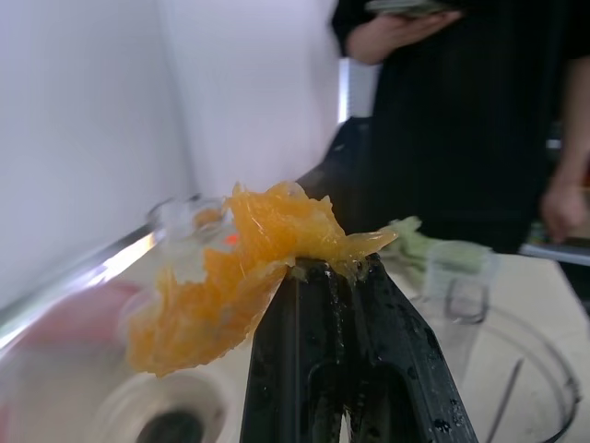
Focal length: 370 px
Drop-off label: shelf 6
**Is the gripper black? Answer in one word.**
Yes

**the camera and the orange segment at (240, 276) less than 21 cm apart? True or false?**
True.

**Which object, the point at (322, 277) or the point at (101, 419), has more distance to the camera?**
point at (101, 419)

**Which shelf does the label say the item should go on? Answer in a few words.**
Shelf 6

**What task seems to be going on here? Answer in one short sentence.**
A gripper is handling a piece of soft, juicy fruit pulp.

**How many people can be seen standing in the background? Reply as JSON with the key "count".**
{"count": 1}

